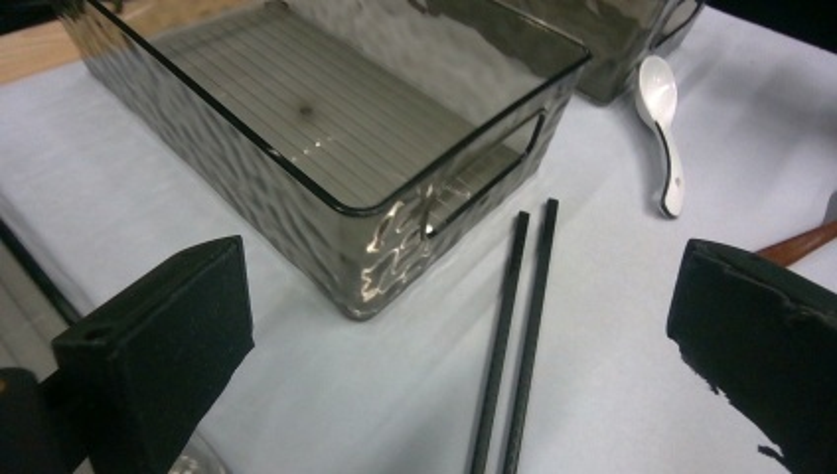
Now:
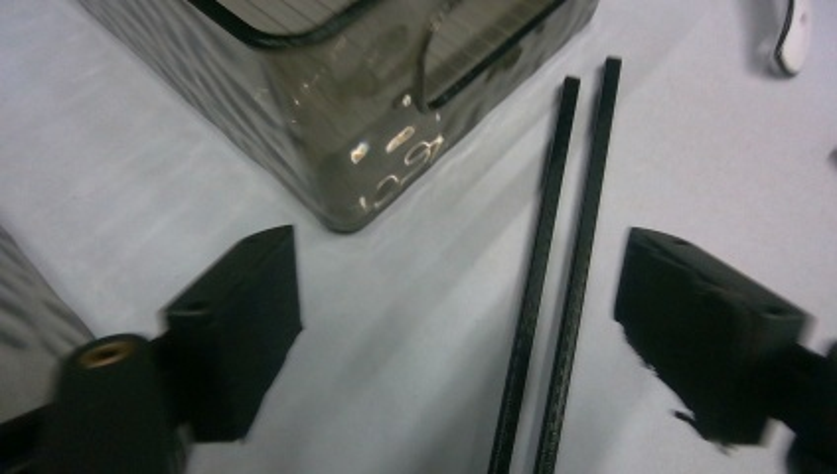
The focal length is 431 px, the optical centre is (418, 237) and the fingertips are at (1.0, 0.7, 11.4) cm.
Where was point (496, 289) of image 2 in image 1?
[470, 366]
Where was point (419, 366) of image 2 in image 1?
[413, 422]
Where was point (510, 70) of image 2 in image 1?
[481, 206]
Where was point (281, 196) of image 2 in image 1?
[310, 290]
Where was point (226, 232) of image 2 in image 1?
[267, 316]
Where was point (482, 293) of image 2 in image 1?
[460, 369]
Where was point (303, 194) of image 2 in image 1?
[332, 291]
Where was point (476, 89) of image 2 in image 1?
[458, 221]
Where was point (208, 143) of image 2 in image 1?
[254, 246]
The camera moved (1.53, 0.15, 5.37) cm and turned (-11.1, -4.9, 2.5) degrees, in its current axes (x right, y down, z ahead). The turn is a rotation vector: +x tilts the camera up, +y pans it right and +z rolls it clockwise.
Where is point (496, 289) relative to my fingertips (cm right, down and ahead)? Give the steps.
In image 1: (470, 366)
Lens distortion: small, but the parallax is too slight for a reliable depth
Estimated depth ≈ 13.4 cm
Right of the camera = (x − centre x) × depth ÷ focal length = (496 − 418) × 13.4 ÷ 431 = 2.4 cm
Down from the camera = (y − centre y) × depth ÷ focal length = (289 − 237) × 13.4 ÷ 431 = 1.6 cm
Offset = (right, down, depth) − fingertips = (2.4, 1.6, 13.4) − (1.0, 0.7, 11.4) = (1.4, 0.9, 2.0) cm
Between the fingers? no
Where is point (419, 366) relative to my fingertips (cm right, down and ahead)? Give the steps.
In image 1: (413, 422)
Lens distortion: small
Without the rotation = (413, 422) rotated by (11.1, 4.9, -2.5) degrees = (455, 329)
Shift in y = 329 − 366 = -37 px
Pixels from centre = 329 − 237 = 92 px
Depth = (focal length × move down − pixels from centre × move ahead) ÷ shift = (431 × 0.15 − 92 × 5.37) ÷ (-37) = (64.65 − 494.04) ÷ (-37) = -429.39 ÷ (-37) = 11.6 cm
Right of the camera = (x − centre x) × depth ÷ focal length = (419 − 418) × 11.6 ÷ 431 = 0.0 cm
Down from the camera = (y − centre y) × depth ÷ focal length = (366 − 237) × 11.6 ÷ 431 = 3.5 cm
Offset = (right, down, depth) − fingertips = (0.0, 3.5, 11.6) − (1.0, 0.7, 11.4) = (-1.0, 2.8, 0.2) cm
Between the fingers? no
